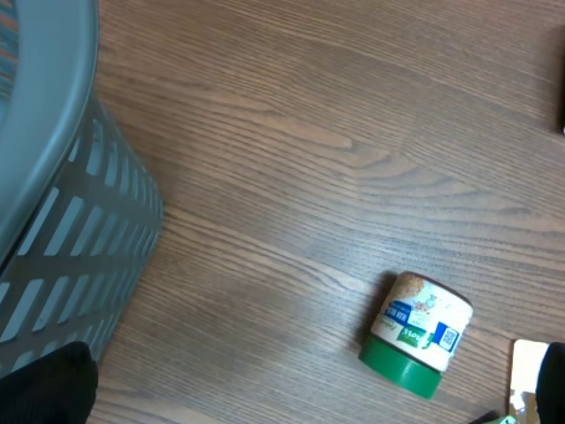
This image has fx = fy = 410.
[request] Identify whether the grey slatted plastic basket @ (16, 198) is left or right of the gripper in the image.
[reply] left
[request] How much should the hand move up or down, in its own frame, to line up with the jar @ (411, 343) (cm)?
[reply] 14.4 cm down
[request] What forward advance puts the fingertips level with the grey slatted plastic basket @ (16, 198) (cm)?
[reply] 1.9 cm
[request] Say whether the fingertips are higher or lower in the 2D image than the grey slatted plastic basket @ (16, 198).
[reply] lower
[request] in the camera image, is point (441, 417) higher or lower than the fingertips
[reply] lower
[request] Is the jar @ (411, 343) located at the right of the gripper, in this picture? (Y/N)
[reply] Y
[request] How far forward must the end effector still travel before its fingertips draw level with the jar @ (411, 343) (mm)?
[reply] 165 mm
